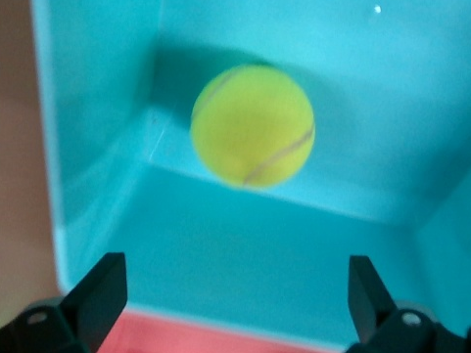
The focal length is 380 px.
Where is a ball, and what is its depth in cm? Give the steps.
Pixel: (252, 139)
Edges: (191, 121), (314, 131)
Apparent size = sqrt((314 - 191)**2 + (131 - 121)**2) = 123 px
Real size ~ 6.5 cm
Depth = focal length * real size / apparent size = 380 * 6.5 / 123 = 20.1 cm
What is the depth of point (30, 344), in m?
0.095
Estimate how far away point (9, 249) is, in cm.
35.3
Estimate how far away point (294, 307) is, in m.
0.233
